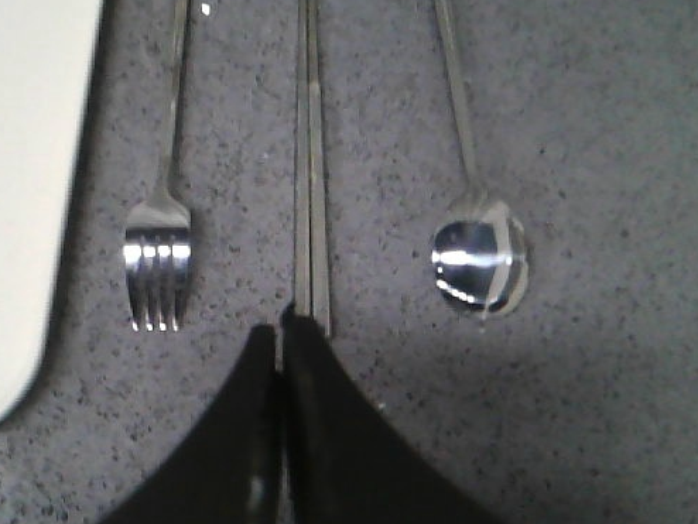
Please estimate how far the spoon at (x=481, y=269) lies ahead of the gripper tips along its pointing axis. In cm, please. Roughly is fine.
Still 14 centimeters.
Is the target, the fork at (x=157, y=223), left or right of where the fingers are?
The answer is left.
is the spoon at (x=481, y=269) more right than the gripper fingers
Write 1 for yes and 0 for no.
1
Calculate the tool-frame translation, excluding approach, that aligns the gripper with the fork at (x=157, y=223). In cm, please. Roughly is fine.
Aligning the claw with the fork at (x=157, y=223) in the gripper frame takes 5 centimeters to the left and 4 centimeters down.
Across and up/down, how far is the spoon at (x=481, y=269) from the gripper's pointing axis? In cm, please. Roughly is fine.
It's 8 centimeters to the right and 5 centimeters down.
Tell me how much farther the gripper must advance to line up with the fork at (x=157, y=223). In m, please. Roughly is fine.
Roughly 0.14 meters.
